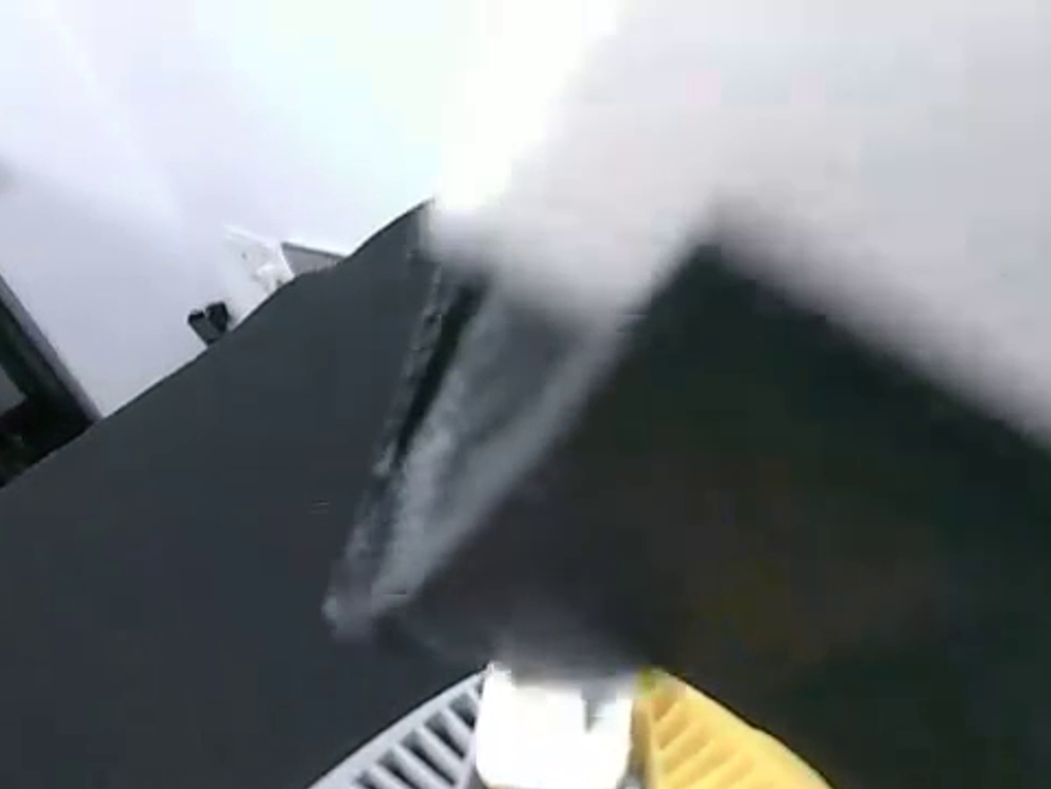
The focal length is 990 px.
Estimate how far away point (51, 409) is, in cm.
162.3
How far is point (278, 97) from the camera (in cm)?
119.1
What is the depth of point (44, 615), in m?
0.382
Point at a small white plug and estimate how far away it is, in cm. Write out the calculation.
Position in the image: (556, 757)
Endpoints: (475, 743), (627, 763)
Apparent size = sqrt((627 - 475)**2 + (763 - 743)**2) = 153 px
Physical size ~ 1.7 cm
Depth = focal length * physical size / apparent size = 990 * 1.7 / 153 = 11.0 cm
